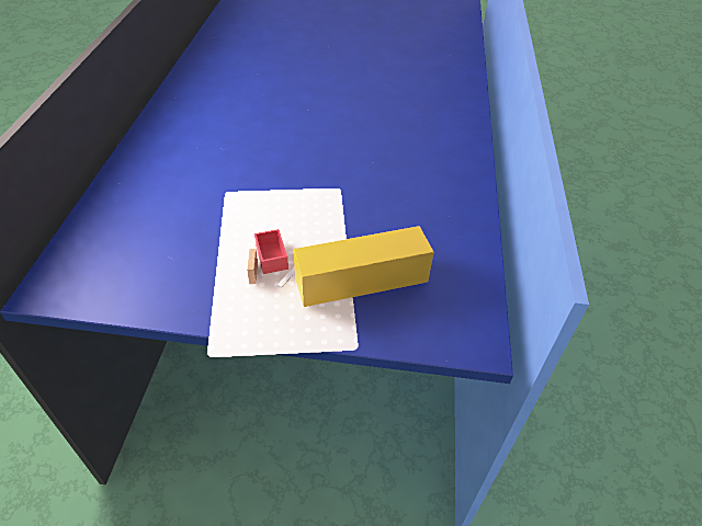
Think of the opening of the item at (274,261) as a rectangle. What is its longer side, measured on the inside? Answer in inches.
3
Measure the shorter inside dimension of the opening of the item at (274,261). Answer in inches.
2
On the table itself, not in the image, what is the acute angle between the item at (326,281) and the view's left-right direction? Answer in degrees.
16
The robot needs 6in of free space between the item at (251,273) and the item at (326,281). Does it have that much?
no
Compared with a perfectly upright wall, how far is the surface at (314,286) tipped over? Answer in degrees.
0
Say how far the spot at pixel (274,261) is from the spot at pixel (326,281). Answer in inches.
5
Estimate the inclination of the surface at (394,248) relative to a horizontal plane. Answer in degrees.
0
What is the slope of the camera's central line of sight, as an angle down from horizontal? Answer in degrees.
47
